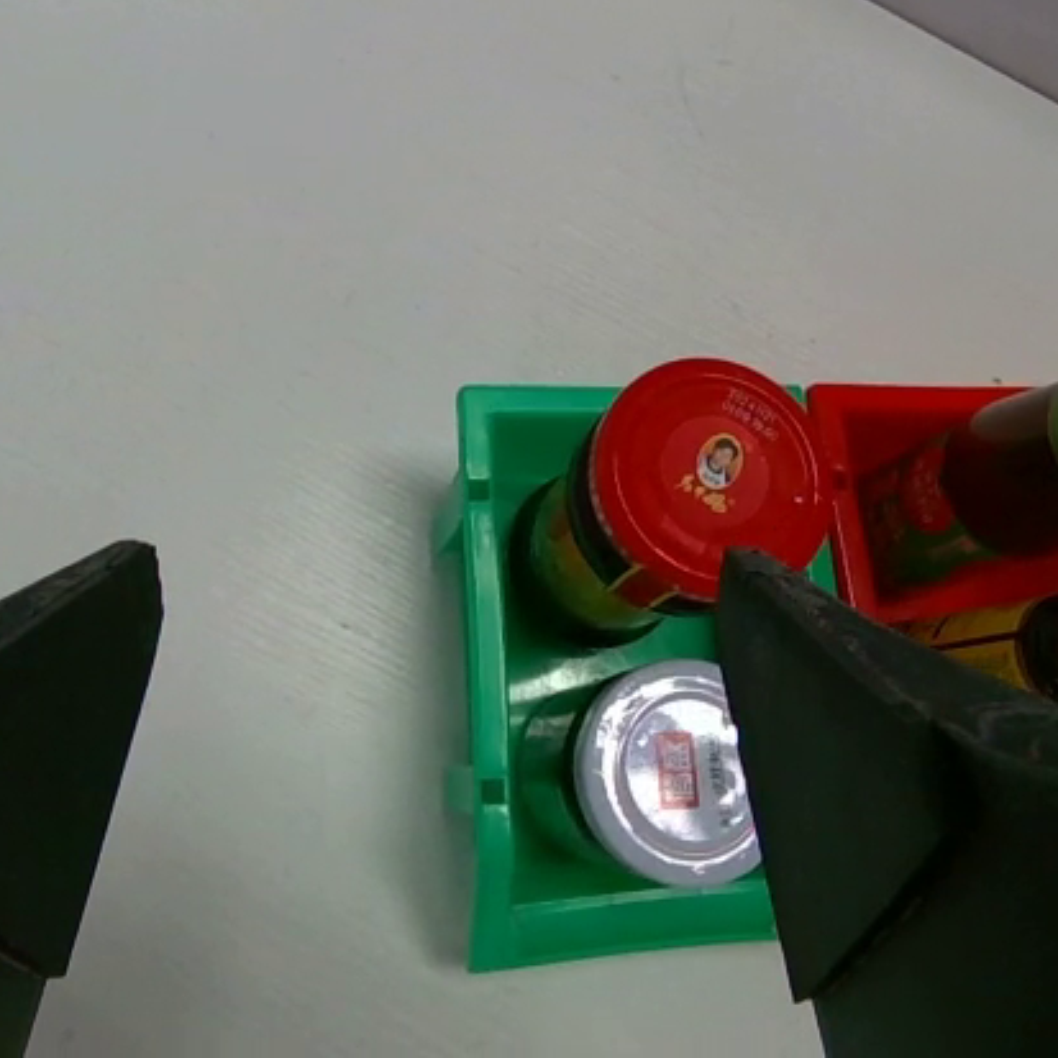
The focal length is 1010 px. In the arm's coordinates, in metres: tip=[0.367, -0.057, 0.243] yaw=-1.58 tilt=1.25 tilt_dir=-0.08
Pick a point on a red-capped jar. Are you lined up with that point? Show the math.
Red-capped jar: at (703, 467)
Going straight down, the gripper lands at: (326, 721)
Offset right in the image ≈ 0.086 m
Offset up in the image ≈ 0.052 m
Image right, in the arm's axes = (cos(yaw), sin(yaw)) = (cos(-1.58), sin(-1.58)) = (-0.009, -1.000)
Image up, in the arm's axes = (-sin(yaw), cos(yaw)) = (1.000, -0.009)
Move = offset right × image right + offset up × image up = 0.086 × (-0.009, -1.000) + 0.052 × (1.000, -0.009) = (0.051, -0.086) m
New position = tip + move = (0.367, -0.057) + (0.051, -0.086) = (0.418, -0.143) m
Distance to move = √(0.051² + (-0.086)²) = 0.100 m
Lined up (within 0.02 m)? 0.100 ≥ 0.02, so no
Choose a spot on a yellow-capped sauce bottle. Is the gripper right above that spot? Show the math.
Yellow-capped sauce bottle: at (1049, 462)
Going straight down, the gripper lands at: (326, 721)
Offset right in the image ≈ 0.198 m
Offset up in the image ≈ 0.064 m
Image right, in the arm's axes = (cos(yaw), sin(yaw)) = (cos(-1.58), sin(-1.58)) = (-0.009, -1.000)
Image up, in the arm's axes = (-sin(yaw), cos(yaw)) = (1.000, -0.009)
Move = offset right × image right + offset up × image up = 0.198 × (-0.009, -1.000) + 0.064 × (1.000, -0.009) = (0.062, -0.199) m
New position = tip + move = (0.367, -0.057) + (0.062, -0.199) = (0.429, -0.256) m
Distance to move = √(0.062² + (-0.199)²) = 0.208 m
Lined up (within 0.02 m)? 0.208 ≥ 0.02, so no
